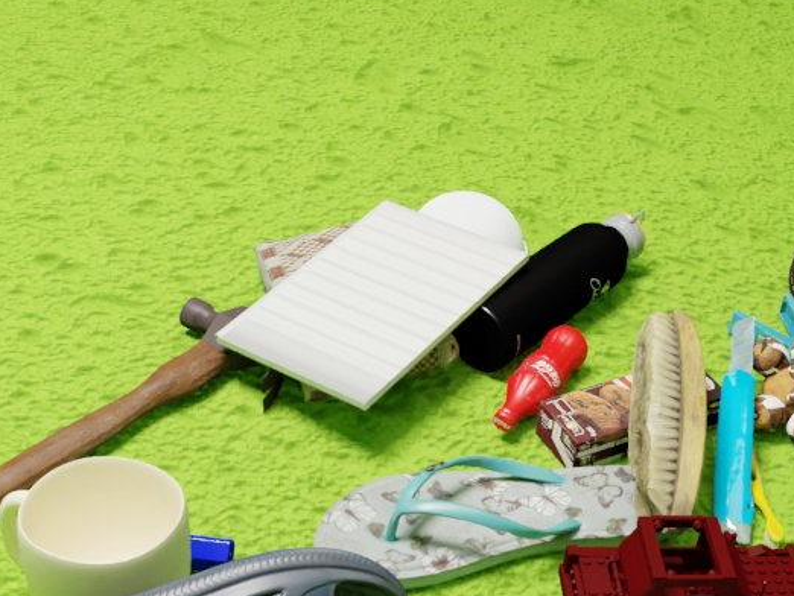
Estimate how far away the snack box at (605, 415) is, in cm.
106.6
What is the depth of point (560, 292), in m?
1.127
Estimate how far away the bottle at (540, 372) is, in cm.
107.7
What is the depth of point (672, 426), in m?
0.981
